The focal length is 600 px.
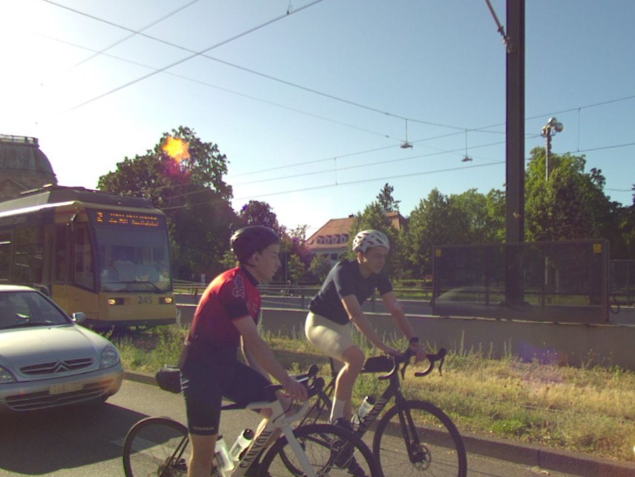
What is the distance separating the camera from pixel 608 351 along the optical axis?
862cm

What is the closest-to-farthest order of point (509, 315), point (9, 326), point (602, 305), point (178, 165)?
point (9, 326) → point (602, 305) → point (509, 315) → point (178, 165)

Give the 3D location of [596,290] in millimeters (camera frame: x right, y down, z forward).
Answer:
(4184, 752, 8844)

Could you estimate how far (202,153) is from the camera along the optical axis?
76522mm

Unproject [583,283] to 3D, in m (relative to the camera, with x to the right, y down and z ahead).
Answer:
(4.03, 0.67, 8.96)

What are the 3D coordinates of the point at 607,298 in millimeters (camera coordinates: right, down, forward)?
(4234, 846, 8606)

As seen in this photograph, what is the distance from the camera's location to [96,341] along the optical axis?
22.3 ft

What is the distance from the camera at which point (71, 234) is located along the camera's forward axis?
1341 centimetres

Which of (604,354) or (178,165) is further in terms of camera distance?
(178,165)

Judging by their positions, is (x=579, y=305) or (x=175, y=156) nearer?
(x=579, y=305)

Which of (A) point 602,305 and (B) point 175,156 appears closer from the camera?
(A) point 602,305

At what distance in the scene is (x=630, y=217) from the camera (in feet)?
211

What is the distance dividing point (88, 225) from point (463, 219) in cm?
6872

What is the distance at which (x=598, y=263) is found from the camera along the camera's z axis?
8.74 m

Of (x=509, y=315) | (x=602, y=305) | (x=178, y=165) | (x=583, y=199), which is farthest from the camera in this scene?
(x=178, y=165)

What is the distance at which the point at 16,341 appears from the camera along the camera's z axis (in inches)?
249

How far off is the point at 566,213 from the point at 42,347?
31768 mm

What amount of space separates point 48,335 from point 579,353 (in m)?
7.26

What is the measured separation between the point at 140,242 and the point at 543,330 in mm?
9509

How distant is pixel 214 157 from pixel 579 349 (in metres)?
72.9

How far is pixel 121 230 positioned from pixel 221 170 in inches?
2517

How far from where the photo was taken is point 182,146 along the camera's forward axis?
73.6 m

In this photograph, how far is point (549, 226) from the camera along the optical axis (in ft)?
112
